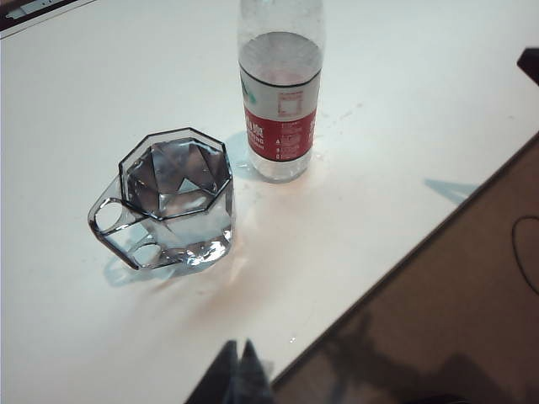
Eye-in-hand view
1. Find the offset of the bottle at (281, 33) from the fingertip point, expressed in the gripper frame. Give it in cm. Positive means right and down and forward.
[1.1, -5.4, 22.0]
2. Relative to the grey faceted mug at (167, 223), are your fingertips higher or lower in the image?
lower
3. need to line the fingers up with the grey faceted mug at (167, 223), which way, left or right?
left
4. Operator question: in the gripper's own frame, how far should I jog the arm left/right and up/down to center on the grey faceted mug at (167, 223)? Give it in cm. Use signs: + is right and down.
[-6.7, 5.9]
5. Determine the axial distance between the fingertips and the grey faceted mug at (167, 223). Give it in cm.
15.6
